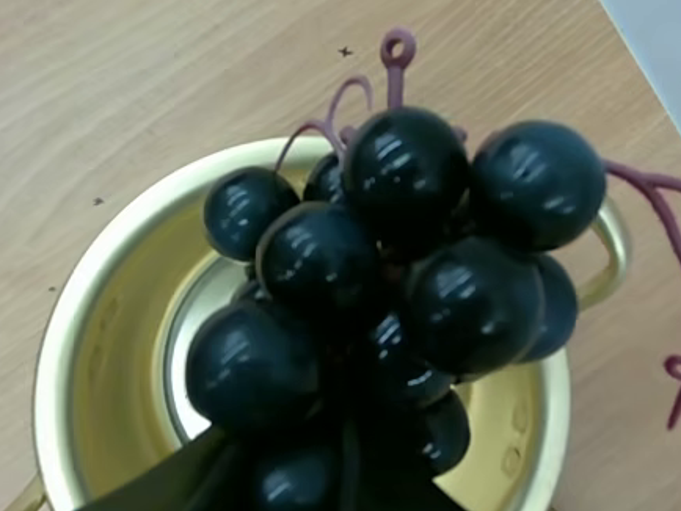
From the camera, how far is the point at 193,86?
260 millimetres

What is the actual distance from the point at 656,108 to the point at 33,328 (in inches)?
11.45

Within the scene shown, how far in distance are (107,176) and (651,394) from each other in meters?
0.259

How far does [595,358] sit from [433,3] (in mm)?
177

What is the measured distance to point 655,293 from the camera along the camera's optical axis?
274 millimetres

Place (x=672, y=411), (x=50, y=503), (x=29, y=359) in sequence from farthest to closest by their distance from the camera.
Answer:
1. (x=672, y=411)
2. (x=29, y=359)
3. (x=50, y=503)

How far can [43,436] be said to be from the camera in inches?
7.19

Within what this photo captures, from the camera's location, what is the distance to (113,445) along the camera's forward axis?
0.212 m

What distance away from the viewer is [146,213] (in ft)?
0.611

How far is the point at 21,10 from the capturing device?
255mm

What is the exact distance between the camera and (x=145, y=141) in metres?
0.258

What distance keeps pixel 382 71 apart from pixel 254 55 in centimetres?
5.5

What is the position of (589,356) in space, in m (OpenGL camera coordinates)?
(0.114, -0.046, -0.271)

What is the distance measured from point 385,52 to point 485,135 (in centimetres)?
5.8

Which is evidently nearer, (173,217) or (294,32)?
(173,217)

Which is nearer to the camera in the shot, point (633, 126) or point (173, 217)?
point (173, 217)

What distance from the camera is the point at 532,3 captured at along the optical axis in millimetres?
273

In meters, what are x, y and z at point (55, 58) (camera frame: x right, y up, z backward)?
(-0.117, 0.081, -0.256)

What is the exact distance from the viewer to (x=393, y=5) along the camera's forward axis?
0.268 metres

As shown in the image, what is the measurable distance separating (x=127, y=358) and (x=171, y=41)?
0.133 meters

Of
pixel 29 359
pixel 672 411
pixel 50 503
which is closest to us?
pixel 50 503

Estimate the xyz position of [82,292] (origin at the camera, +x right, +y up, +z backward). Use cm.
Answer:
(-7.6, -1.1, -18.5)
